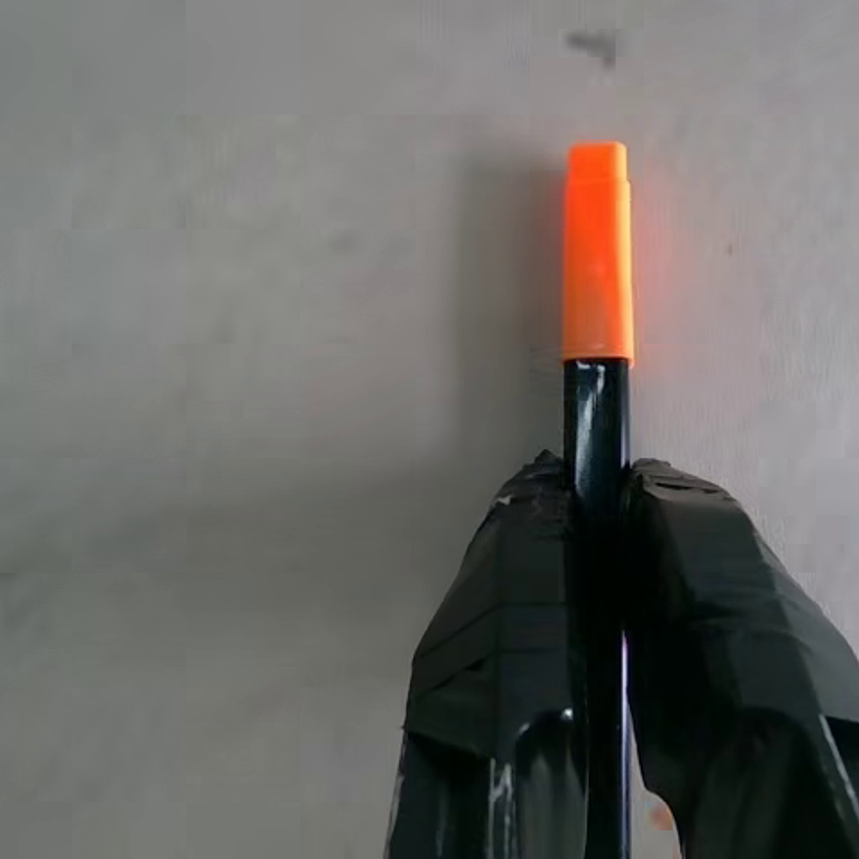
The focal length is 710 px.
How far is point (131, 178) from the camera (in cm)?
10.3
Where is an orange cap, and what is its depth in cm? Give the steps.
Pixel: (596, 305)
Endpoints: (598, 144), (598, 357)
Size in pixels = 357 - 144 = 213 px
Real size: about 3.2 cm
Distance from the camera = focal length * real size / size in pixels = 710 * 3.2 / 213 = 10.7 cm
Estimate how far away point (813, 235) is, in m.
0.119
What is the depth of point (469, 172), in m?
0.112
